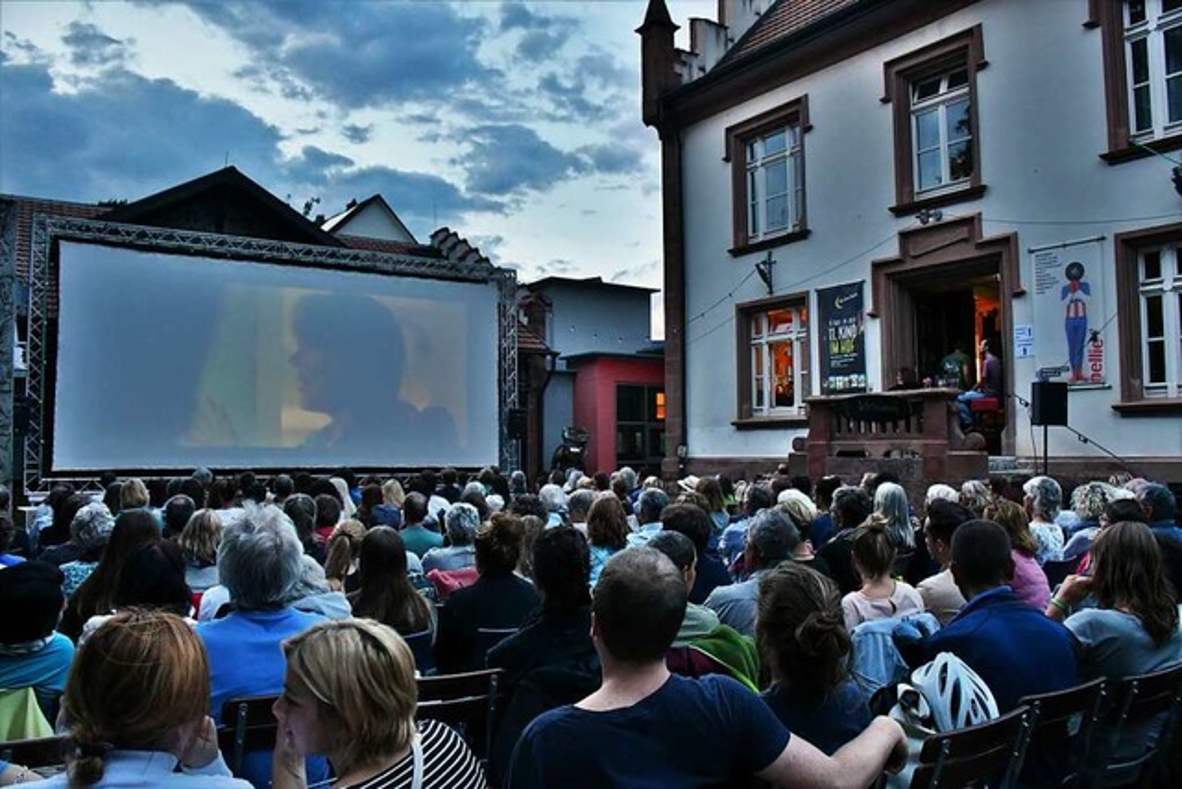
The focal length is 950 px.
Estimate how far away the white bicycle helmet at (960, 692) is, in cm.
224.6
